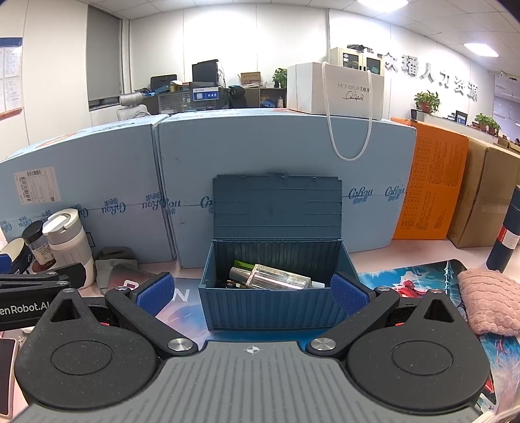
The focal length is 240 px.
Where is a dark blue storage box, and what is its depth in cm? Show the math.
Pixel: (279, 221)
Edges: (279, 173), (279, 329)
Apparent size = 329 − 173 = 156 px
Physical size ≈ 23.8 cm
Depth = focal length × physical size ÷ apparent size = 240 × 23.8 ÷ 156 = 36.6 cm
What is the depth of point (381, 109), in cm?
38.5
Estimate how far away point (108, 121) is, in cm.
294.0
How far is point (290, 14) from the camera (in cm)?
300.0
